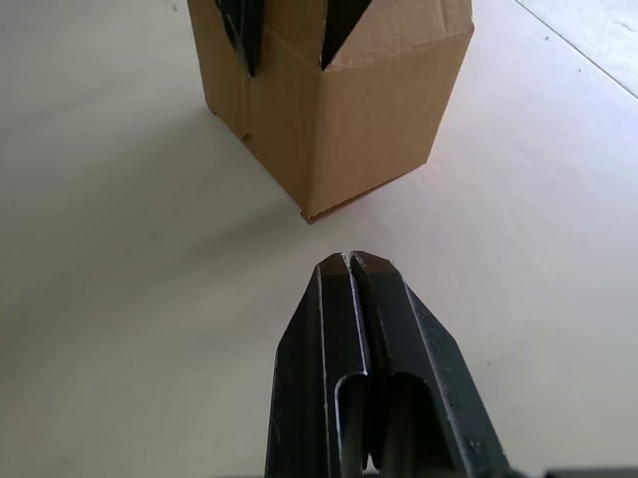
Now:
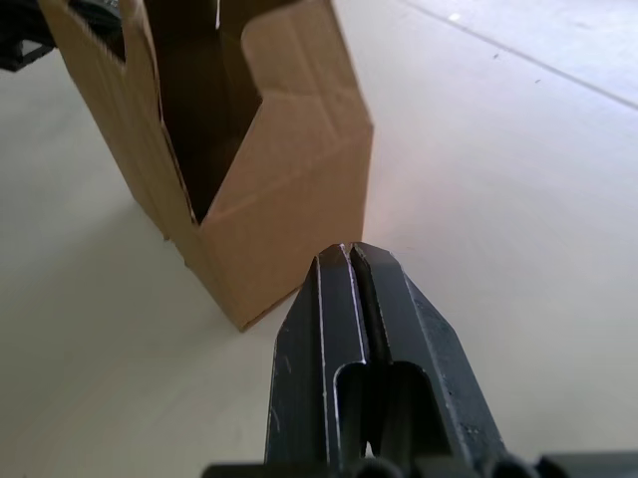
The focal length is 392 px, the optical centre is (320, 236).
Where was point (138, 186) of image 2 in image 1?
[229, 82]
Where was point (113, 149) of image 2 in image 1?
[211, 40]
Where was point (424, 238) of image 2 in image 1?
[466, 185]
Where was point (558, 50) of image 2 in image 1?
[601, 45]
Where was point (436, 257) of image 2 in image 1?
[474, 202]
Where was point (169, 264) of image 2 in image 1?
[239, 162]
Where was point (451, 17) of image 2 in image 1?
out of view
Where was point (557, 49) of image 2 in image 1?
[600, 44]
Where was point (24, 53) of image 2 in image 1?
out of view
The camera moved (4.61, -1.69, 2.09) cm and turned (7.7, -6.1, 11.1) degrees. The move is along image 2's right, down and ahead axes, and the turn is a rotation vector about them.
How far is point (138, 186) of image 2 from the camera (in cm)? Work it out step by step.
Same point in image 1: (229, 82)
Lens distortion: small
Corrected for the turn = (229, 82) rotated by (-7.7, 6.1, -11.1) degrees = (253, 157)
Parallax in x = 253 - 138 = 115 px
Pixels from centre = 253 - 320 = -67 px
Depth = (focal length * move right - pixels from centre * move ahead) / parallax = (392 * 4.61 - (-67) * 2.09) / 115 = (1807.12 - (-140.03)) / 115 = 1947.15 / 115 = 16.9 cm
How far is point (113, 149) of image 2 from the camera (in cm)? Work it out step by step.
Same point in image 1: (211, 40)
Lens distortion: small
Corrected for the turn = (211, 40) rotated by (-7.7, 6.1, -11.1) degrees = (231, 124)
Parallax in x = 231 - 113 = 118 px
Pixels from centre = 231 - 320 = -89 px
Depth = (focal length * move right - pixels from centre * move ahead) / parallax = (392 * 4.61 - (-89) * 2.09) / 118 = (1807.12 - (-186.01)) / 118 = 1993.13 / 118 = 16.9 cm
